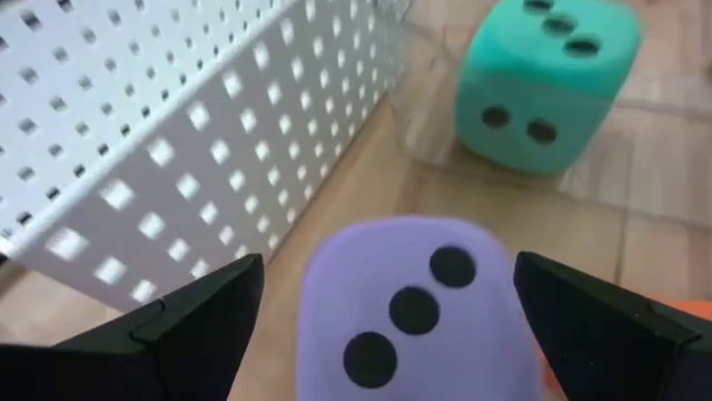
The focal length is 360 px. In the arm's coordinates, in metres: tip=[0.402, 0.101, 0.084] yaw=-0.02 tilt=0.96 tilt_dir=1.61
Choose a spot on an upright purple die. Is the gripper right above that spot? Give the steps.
Upright purple die: pixel (412, 306)
Going straight down, the gripper lands at: (393, 293)
Offset right in the image ~ 0.006 m
Offset up in the image ~ -0.005 m
Image right, in the arm's axes = (cos(yaw), sin(yaw)) = (cos(-0.02), sin(-0.02)) = (1.000, -0.020)
Image up, in the arm's axes = (-sin(yaw), cos(yaw)) = (0.020, 1.000)
Move = offset right * image right + offset up * image up = 0.006 * (1.000, -0.020) + (-0.005) * (0.020, 1.000) = (0.006, -0.005) m
Target = tip + move = (0.402, 0.101) + (0.006, -0.005) = (0.408, 0.096) m
Distance to move = sqrt(0.006**2 + (-0.005)**2) = 0.008 m
Lined up (within 0.02 m)? 0.008 < 0.02, so yes
